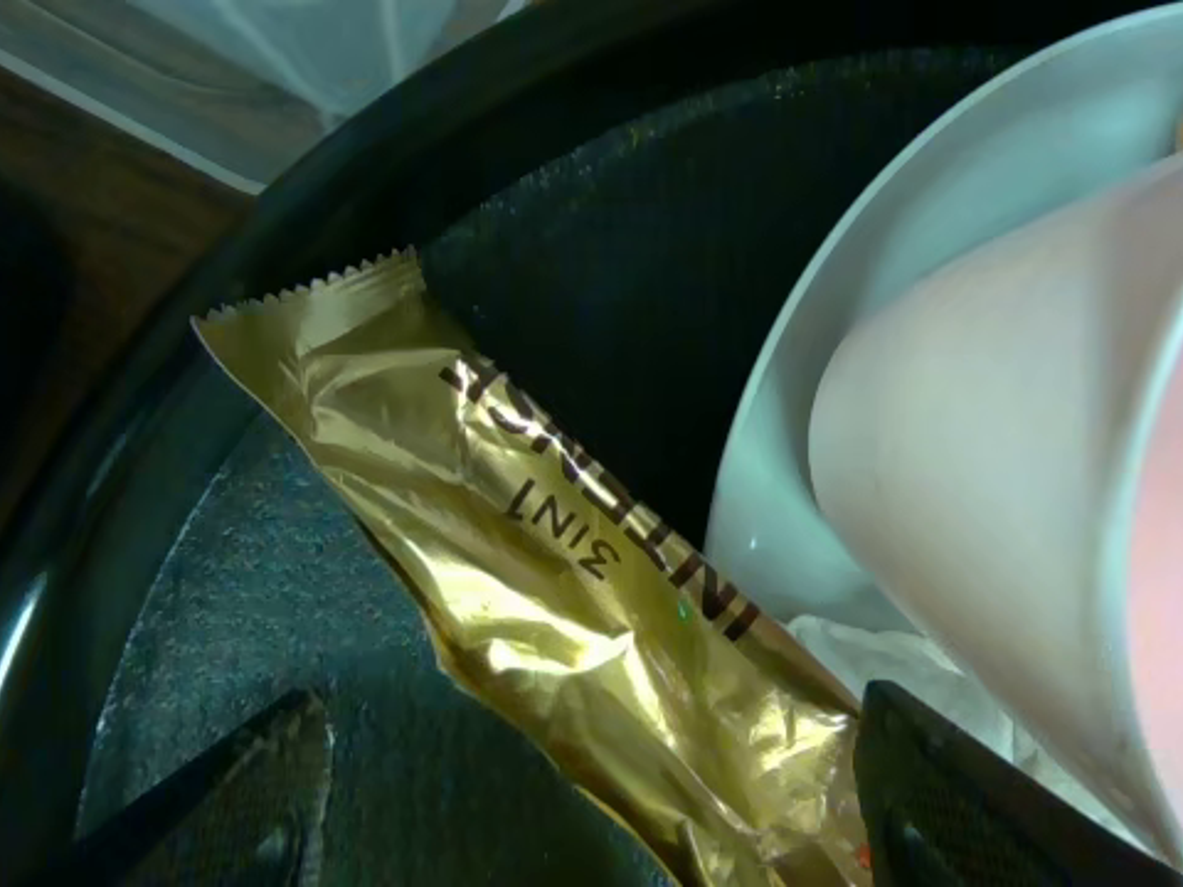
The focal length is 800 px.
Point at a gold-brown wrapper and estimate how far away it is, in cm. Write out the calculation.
Location: (602, 639)
Edges: (455, 679), (635, 500)
Size in pixels = sqrt((635 - 455)**2 + (679 - 500)**2) = 254 px
Real size ~ 3.6 cm
Distance from the camera = focal length * real size / size in pixels = 800 * 3.6 / 254 = 11.3 cm
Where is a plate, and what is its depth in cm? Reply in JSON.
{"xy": [1061, 126], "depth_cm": 13.5}
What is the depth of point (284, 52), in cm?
12.5
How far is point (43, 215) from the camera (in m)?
0.124
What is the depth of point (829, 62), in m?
0.138
